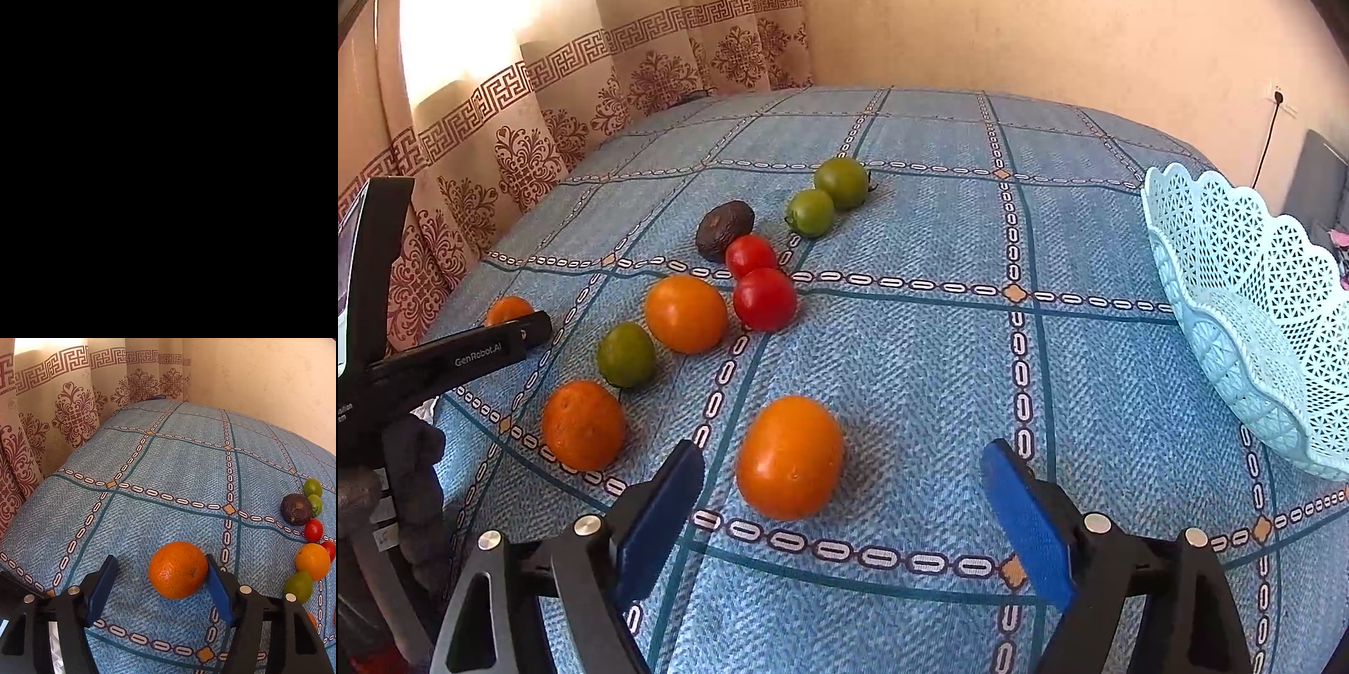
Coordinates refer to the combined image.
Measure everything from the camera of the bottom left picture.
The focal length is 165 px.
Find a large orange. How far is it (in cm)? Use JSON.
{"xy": [178, 570], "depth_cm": 9.1}
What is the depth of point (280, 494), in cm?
17.3
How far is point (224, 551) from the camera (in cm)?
12.9
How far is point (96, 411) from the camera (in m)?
0.277
